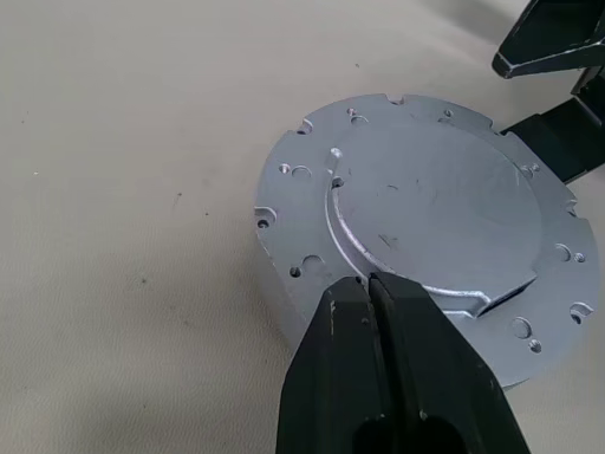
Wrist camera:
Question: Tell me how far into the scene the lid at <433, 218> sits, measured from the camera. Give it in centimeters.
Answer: The depth is 12.6 centimeters.

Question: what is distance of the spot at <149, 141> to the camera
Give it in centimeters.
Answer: The depth is 16.7 centimeters.

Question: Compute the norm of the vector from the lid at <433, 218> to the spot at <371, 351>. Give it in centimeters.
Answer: Around 6.5 centimeters, point to point.

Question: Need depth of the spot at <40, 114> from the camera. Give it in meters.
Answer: Approximately 0.166 meters.

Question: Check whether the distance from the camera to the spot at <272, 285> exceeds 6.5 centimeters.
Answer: yep

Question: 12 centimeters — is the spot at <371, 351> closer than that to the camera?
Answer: yep

